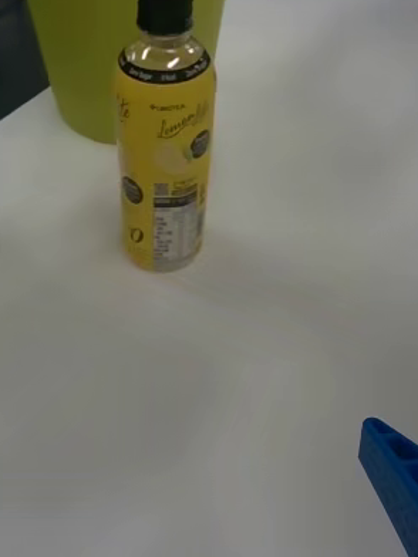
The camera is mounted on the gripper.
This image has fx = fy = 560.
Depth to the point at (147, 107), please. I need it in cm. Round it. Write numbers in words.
Thirty-two centimetres.
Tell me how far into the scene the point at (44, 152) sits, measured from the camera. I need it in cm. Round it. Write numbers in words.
Fifty-two centimetres.
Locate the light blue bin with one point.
Not in view.
